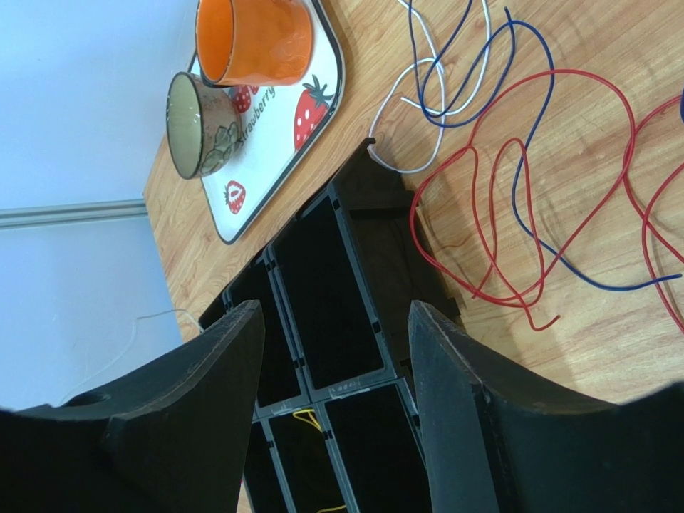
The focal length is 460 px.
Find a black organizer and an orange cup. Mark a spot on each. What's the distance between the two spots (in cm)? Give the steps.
Black organizer: at (337, 276), depth: about 43.1 cm
Orange cup: at (254, 33), depth: about 39.7 cm
Offset across the image: about 22.5 cm
Depth offset = 43.1 - 39.7 = 3.4 cm
Straight-line distance = sqrt(offset across the image^2 + depth offset^2) = sqrt(22.5^2 + 3.4^2) = 22.8 cm
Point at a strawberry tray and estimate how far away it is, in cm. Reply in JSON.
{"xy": [286, 111], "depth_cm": 49.6}
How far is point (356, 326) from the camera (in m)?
0.420
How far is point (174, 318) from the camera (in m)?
1.005
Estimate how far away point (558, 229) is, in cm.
27.8
